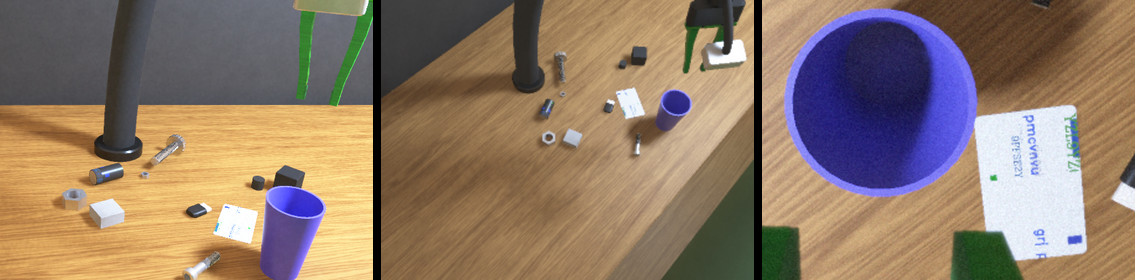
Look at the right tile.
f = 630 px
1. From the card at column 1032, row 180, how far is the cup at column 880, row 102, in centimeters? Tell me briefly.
That's roughly 9.4 centimeters.
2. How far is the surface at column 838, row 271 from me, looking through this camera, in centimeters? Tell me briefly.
Close to 36.2 centimeters.
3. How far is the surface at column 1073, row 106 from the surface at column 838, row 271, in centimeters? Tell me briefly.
Just about 16.1 centimeters.
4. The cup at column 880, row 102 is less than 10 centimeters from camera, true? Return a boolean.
False
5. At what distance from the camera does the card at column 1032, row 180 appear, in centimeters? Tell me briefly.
That's 35.4 centimeters.
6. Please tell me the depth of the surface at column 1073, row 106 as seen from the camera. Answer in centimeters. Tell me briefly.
Approximately 34.4 centimeters.
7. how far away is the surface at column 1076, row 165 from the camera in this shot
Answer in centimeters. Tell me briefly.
Depth: 35.3 centimeters.
